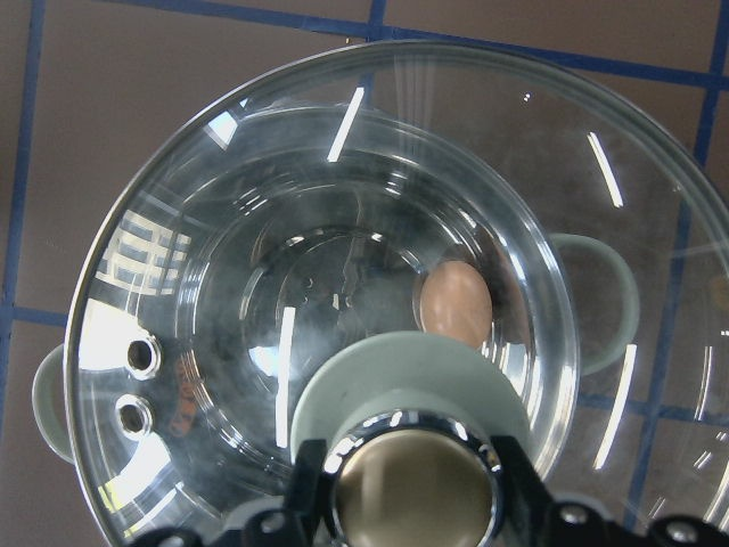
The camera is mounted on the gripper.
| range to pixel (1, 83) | 38 cm |
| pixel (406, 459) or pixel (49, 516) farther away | pixel (49, 516) |
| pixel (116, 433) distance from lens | 20 cm |
